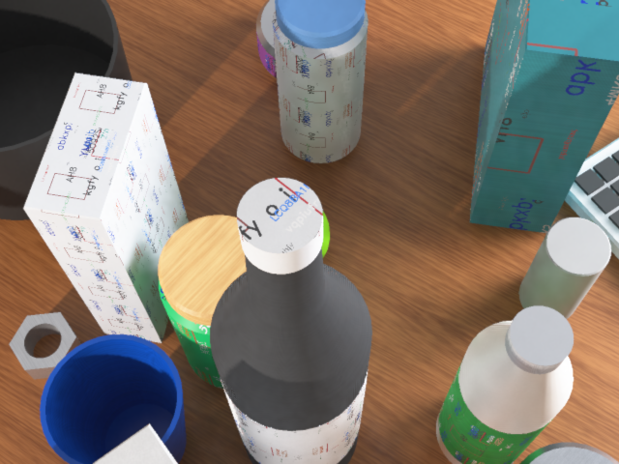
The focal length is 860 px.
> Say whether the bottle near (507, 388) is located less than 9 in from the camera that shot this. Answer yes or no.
no
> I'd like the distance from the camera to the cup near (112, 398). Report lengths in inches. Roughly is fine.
22 in
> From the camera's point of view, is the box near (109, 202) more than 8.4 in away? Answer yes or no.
yes
